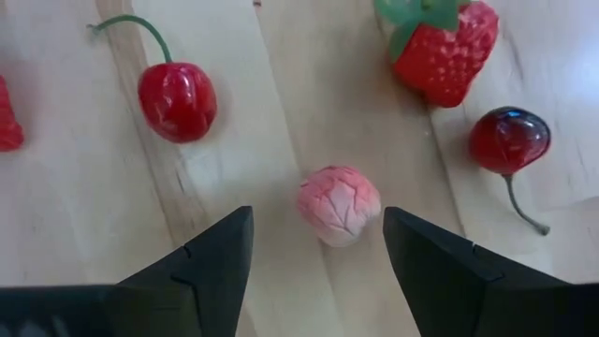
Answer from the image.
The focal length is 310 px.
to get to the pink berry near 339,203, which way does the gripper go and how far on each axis 0.2 centimeters to the right; 1.2 centimeters up; 1.1 centimeters back
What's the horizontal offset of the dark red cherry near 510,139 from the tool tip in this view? 6.1 centimeters to the right
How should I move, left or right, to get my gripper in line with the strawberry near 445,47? Right
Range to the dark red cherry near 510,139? 10.2 centimeters
